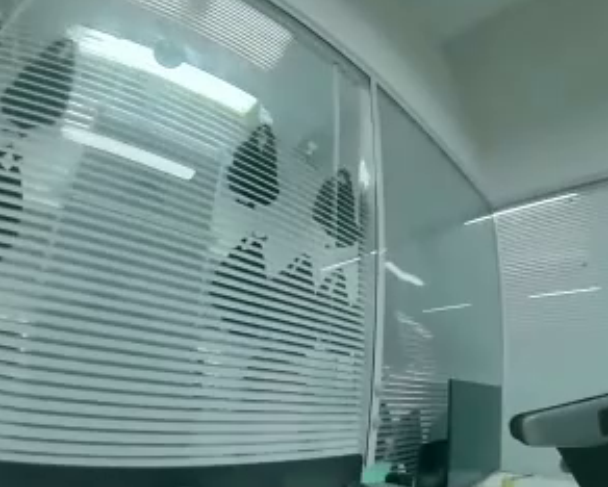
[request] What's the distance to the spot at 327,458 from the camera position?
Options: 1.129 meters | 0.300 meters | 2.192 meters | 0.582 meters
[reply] 0.582 meters
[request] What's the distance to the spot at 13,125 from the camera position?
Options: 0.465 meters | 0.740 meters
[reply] 0.465 meters
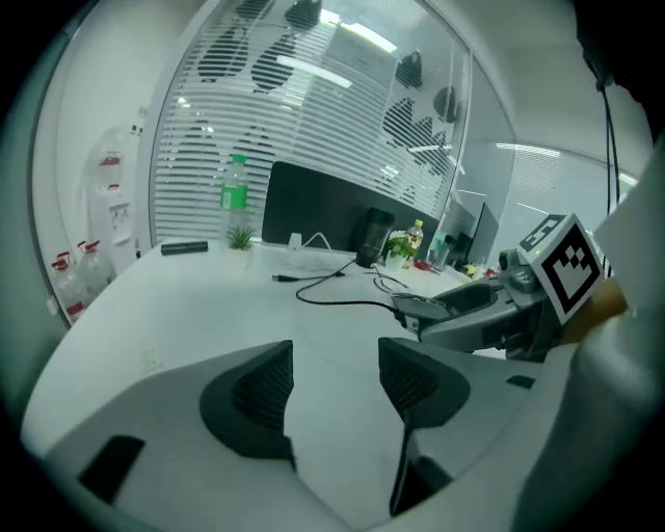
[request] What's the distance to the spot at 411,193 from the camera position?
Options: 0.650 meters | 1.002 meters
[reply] 0.650 meters
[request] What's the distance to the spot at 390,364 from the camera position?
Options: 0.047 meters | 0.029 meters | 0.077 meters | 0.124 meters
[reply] 0.077 meters
